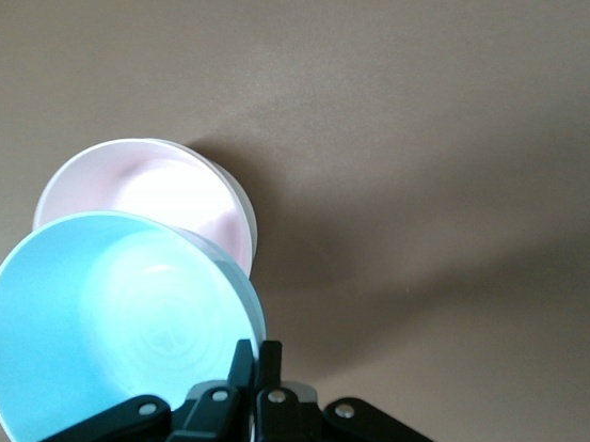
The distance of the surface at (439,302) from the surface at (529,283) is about 0.050 meters.
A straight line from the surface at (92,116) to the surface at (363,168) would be 0.190 meters long.
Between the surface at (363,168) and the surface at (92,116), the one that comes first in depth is the surface at (363,168).
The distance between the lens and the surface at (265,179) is 0.260 meters.
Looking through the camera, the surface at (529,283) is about 0.233 meters away.
